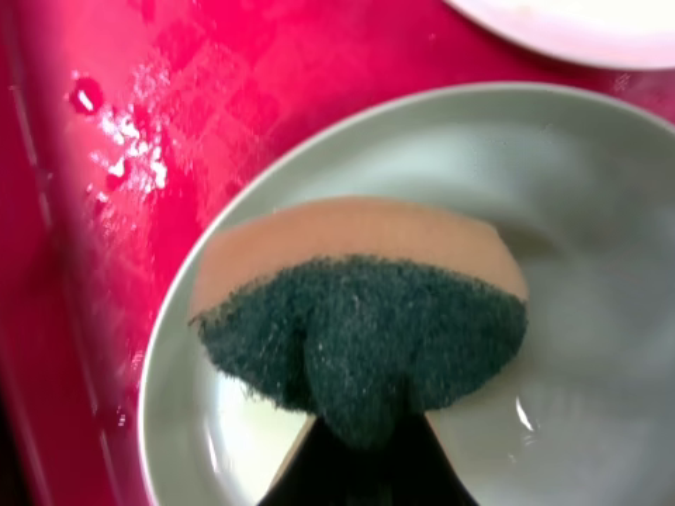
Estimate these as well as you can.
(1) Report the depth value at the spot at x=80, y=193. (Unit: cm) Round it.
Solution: 13cm.
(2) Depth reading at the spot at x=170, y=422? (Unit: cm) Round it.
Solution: 13cm.
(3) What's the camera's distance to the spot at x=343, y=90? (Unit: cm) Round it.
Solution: 12cm.
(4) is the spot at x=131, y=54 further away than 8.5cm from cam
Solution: Yes.
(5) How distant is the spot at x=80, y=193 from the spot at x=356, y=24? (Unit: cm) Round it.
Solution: 9cm.
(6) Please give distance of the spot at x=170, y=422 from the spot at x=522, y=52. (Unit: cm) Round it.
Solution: 14cm.
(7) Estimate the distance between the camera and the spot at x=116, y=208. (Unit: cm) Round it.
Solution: 13cm.
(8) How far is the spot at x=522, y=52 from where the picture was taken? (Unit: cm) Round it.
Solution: 12cm.
